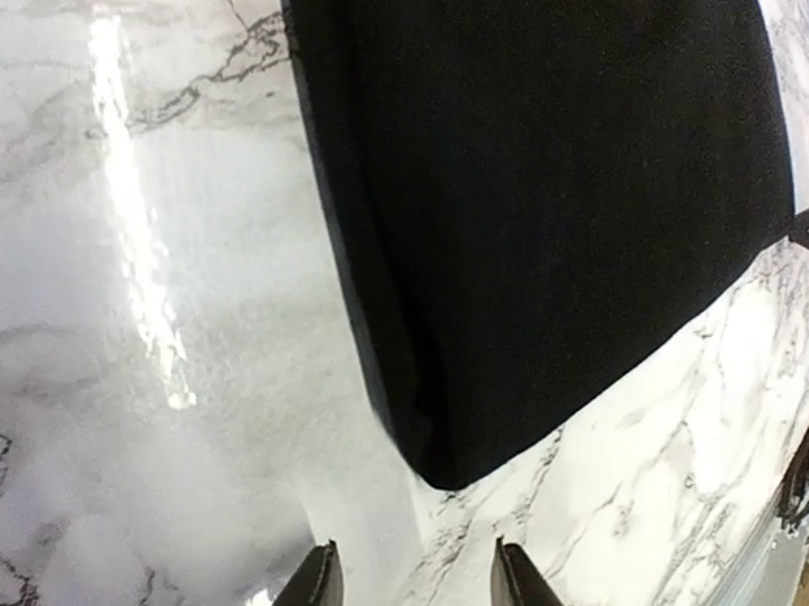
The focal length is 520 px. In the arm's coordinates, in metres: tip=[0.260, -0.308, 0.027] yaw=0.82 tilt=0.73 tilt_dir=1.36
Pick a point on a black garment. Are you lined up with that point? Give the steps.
Black garment: at (542, 102)
Going straight down, the gripper lands at: (368, 534)
Offset right in the image ≈ 0.047 m
Offset up in the image ≈ 0.097 m
Image right, in the arm's axes = (cos(yaw), sin(yaw)) = (cos(0.82), sin(0.82)) = (0.682, 0.731)
Image up, in the arm's axes = (-sin(yaw), cos(yaw)) = (-0.731, 0.682)
Move = offset right × image right + offset up × image up = 0.047 × (0.682, 0.731) + 0.097 × (-0.731, 0.682) = (-0.039, 0.101) m
Target = tip + move = (0.260, -0.308) + (-0.039, 0.101) = (0.221, -0.207) m
Distance to move = √((-0.039)² + 0.101²) = 0.108 m
Lined up (within 0.02 m)? 0.108 ≥ 0.02, so no
